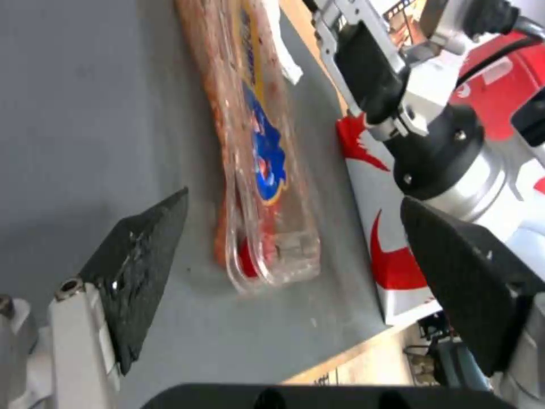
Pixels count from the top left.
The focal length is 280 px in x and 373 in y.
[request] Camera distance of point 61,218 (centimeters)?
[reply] Estimated at 11.3 cm.
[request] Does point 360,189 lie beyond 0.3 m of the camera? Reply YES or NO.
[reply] YES
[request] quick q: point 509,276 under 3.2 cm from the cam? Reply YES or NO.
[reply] NO
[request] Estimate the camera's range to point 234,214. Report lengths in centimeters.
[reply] 16.9 cm or so.
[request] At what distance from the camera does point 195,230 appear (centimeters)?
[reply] Roughly 17.2 cm from the viewpoint.
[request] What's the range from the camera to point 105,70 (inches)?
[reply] I'd estimate 5.9 in.
